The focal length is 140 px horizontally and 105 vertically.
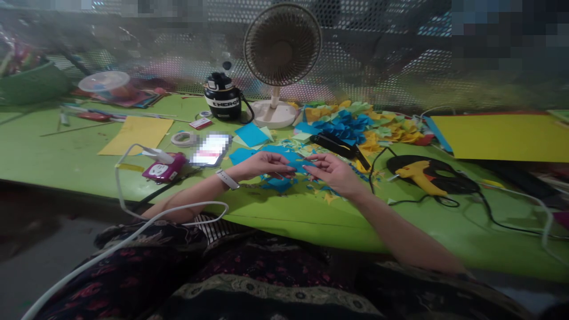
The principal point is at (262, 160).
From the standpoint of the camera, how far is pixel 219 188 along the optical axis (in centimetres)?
27.3

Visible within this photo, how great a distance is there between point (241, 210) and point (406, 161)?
51.6cm

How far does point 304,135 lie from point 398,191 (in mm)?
316

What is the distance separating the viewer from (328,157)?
0.273m

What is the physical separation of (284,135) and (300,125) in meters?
0.089

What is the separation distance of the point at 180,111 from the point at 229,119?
0.743 ft

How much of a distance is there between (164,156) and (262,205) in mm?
269

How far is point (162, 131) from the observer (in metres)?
0.467

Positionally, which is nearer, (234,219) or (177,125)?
(234,219)

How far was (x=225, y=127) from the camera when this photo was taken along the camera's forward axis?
49.2 cm

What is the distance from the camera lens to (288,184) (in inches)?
13.86

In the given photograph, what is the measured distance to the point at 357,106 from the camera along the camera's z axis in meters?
0.506

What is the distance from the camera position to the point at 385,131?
46.3cm

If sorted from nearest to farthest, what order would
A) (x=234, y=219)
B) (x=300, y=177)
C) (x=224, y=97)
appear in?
(x=234, y=219) → (x=300, y=177) → (x=224, y=97)

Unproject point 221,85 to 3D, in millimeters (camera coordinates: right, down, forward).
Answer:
(-118, -286, 395)

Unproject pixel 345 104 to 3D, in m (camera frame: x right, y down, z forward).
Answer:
(0.312, -0.287, 0.525)

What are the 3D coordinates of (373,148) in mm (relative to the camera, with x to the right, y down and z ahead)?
(354, -54, 441)

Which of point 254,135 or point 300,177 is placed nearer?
point 300,177

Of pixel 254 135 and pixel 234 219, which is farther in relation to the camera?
pixel 254 135

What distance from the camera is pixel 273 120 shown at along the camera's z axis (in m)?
0.481

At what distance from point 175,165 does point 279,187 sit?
278 millimetres

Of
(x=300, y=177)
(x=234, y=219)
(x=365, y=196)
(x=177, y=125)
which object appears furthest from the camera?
(x=177, y=125)

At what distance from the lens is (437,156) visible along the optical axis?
438 mm
